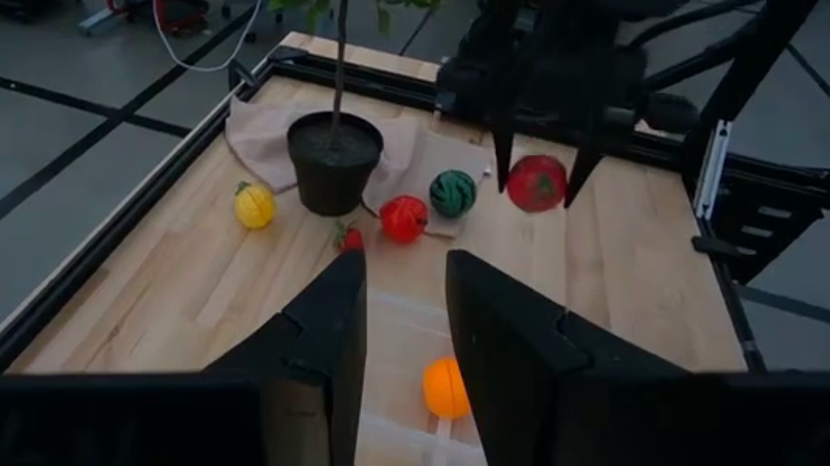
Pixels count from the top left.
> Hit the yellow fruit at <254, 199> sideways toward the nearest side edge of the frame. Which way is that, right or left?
left
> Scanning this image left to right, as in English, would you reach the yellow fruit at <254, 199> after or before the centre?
before
